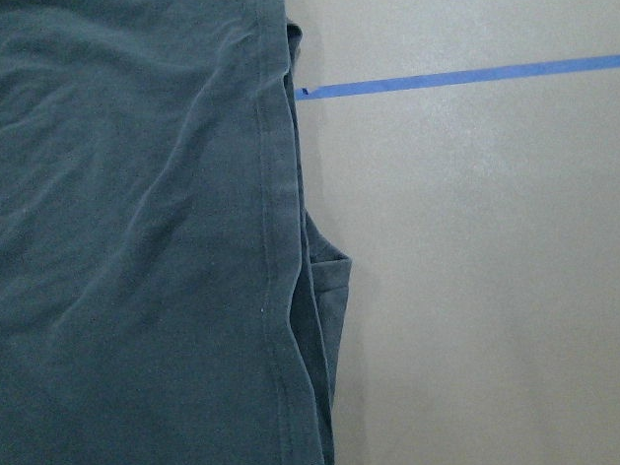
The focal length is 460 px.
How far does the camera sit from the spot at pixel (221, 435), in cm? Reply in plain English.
The spot at pixel (221, 435) sits 23.6 centimetres from the camera.
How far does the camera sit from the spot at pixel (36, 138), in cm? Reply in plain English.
The spot at pixel (36, 138) sits 32.0 centimetres from the camera.
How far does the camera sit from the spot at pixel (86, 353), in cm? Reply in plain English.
The spot at pixel (86, 353) sits 25.9 centimetres from the camera.
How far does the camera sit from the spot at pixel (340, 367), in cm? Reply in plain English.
The spot at pixel (340, 367) sits 24.4 centimetres from the camera.
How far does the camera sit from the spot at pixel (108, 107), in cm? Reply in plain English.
The spot at pixel (108, 107) sits 32.2 centimetres from the camera.
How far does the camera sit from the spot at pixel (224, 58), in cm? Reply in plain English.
The spot at pixel (224, 58) sits 32.0 centimetres from the camera.
